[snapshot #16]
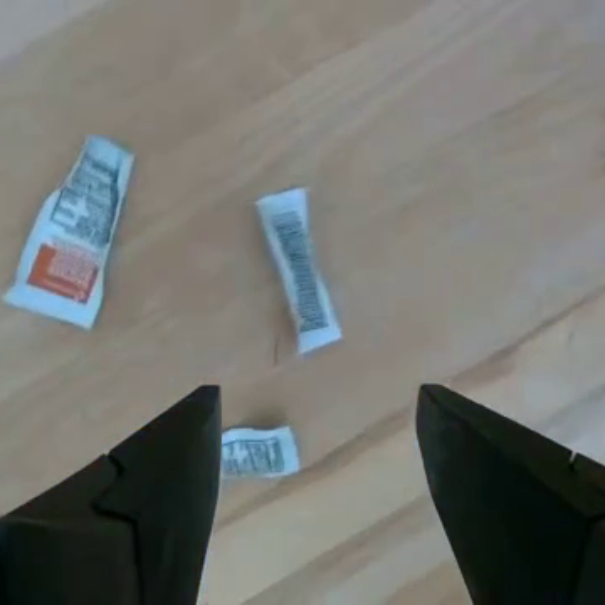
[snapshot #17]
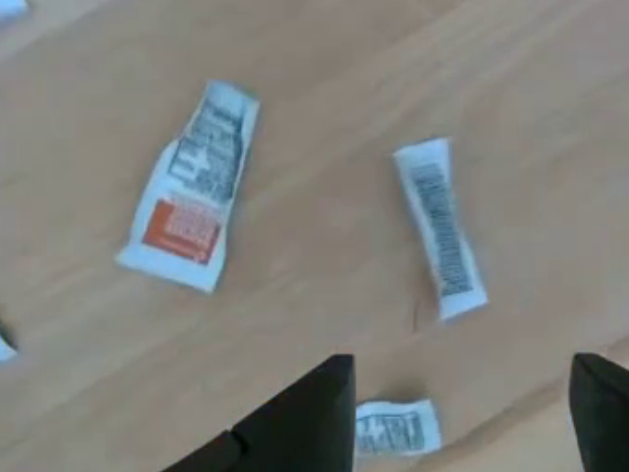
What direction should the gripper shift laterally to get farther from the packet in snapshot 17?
Right.
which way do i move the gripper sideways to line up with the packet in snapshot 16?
Left.
